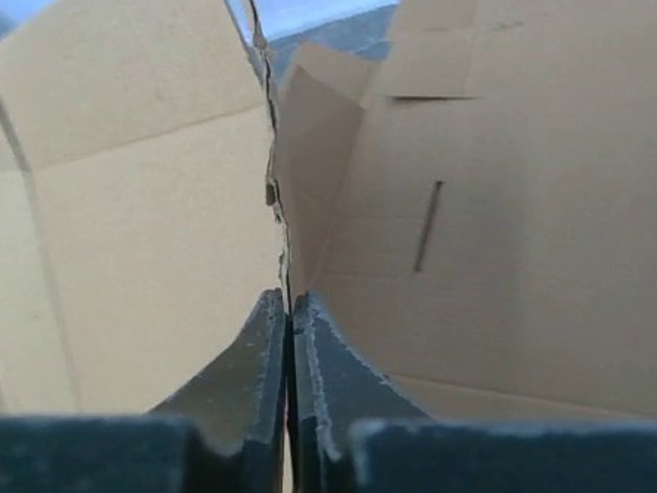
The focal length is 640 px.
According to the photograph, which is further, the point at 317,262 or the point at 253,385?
the point at 317,262

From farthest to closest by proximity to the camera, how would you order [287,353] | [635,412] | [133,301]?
[133,301]
[635,412]
[287,353]

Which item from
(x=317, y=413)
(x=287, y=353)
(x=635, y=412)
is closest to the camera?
(x=317, y=413)

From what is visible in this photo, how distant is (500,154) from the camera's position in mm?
365

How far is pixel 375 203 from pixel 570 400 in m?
0.16

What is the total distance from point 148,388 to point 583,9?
0.33 meters

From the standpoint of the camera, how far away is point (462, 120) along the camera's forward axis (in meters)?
0.39

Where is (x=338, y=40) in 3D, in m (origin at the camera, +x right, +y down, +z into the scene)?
(0.007, -0.162, 0.500)

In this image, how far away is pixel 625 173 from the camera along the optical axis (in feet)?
1.05

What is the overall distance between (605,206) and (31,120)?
10.93 inches

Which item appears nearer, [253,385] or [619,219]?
[253,385]

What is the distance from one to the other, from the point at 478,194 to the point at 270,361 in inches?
11.05

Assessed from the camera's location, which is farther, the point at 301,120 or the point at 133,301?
the point at 301,120

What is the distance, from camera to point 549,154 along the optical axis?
1.144 feet

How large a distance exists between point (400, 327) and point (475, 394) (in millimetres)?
55

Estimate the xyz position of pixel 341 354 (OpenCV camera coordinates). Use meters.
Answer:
(0.002, 0.017, 0.103)

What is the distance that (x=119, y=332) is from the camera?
0.980 feet

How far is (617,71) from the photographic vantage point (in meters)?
0.35

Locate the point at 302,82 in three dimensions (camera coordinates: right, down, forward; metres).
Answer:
(-0.017, -0.106, 0.409)

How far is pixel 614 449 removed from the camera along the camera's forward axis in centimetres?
3.4

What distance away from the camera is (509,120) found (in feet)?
1.22

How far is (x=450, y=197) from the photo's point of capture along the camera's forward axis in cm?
36.9

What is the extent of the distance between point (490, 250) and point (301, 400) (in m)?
0.27
